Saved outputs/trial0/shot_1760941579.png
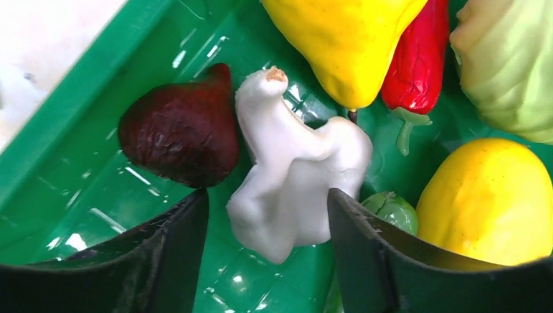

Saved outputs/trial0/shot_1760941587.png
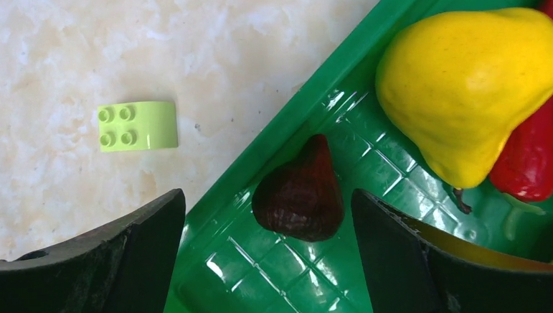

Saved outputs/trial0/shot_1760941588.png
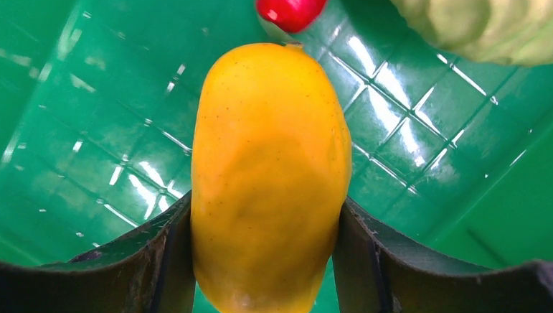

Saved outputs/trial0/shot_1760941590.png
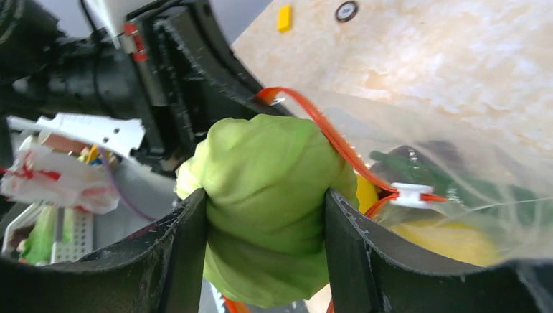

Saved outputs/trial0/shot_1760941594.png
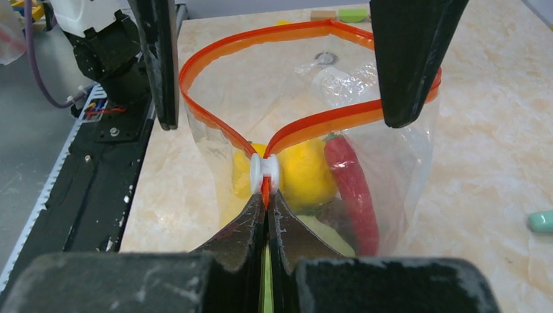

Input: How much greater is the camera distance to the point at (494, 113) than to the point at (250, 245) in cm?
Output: Close to 36.8 cm.
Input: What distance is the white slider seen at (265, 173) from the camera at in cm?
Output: That's 12.5 cm.
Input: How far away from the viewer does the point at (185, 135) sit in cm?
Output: 47.2 cm from the camera.
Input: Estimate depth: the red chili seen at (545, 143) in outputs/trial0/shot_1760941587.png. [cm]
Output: I'd say 14.5 cm.
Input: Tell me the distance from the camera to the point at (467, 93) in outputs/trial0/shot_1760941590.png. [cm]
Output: Roughly 35.0 cm from the viewpoint.
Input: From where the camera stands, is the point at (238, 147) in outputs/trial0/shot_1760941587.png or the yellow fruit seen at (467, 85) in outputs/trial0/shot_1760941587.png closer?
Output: The closer one is the yellow fruit seen at (467, 85) in outputs/trial0/shot_1760941587.png.
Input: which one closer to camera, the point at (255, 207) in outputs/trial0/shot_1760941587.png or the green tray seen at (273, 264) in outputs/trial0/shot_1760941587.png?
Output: I'd say the point at (255, 207) in outputs/trial0/shot_1760941587.png.
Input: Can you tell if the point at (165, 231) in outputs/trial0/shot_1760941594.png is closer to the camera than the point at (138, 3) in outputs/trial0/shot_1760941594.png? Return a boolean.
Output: false
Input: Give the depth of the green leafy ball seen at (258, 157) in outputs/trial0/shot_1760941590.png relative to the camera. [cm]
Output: Looks like 13.4 cm.
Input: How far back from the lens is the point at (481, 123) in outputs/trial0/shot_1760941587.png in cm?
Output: That's 12.2 cm.
